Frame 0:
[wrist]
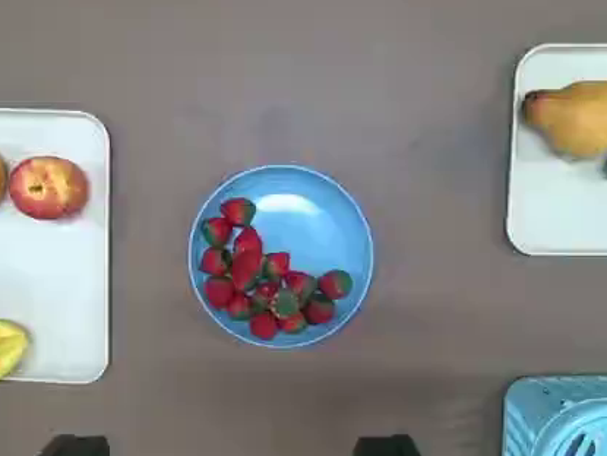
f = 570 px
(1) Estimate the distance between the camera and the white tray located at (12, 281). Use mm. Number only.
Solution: 627
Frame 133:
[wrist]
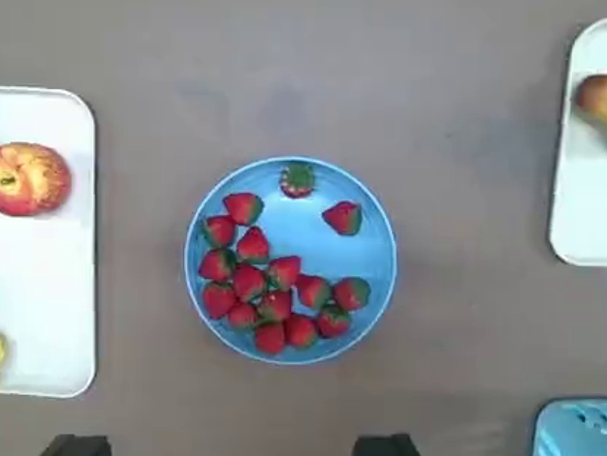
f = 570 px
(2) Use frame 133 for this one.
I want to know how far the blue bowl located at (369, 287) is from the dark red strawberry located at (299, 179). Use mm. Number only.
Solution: 123
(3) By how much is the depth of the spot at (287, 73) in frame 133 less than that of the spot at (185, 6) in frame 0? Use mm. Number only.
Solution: 80
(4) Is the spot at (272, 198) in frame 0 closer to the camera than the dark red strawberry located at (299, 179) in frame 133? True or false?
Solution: False
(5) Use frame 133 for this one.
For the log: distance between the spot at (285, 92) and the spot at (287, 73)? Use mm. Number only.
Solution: 17
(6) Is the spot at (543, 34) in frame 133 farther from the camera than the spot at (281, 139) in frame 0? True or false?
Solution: False
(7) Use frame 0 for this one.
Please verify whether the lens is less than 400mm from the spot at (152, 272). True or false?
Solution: False
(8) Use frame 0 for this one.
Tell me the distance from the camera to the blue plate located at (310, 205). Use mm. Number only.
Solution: 623
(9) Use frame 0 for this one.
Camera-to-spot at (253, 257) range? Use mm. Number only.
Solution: 601
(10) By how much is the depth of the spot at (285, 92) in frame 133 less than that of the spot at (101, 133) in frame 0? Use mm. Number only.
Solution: 84
